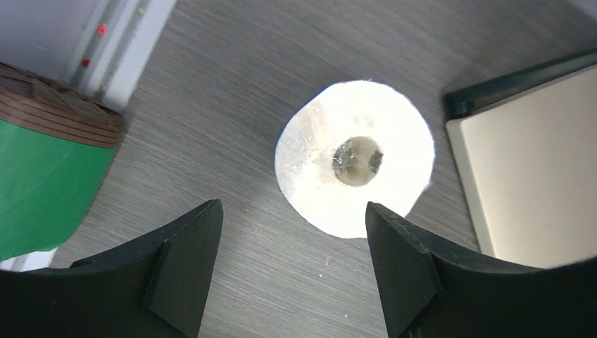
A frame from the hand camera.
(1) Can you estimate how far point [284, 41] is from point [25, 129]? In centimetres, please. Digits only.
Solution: 21.3
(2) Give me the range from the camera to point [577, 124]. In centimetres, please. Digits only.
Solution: 31.3
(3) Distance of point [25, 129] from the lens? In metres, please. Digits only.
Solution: 0.190
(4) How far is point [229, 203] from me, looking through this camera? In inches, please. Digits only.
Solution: 11.9
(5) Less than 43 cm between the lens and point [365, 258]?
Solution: yes
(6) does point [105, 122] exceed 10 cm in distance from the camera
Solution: yes
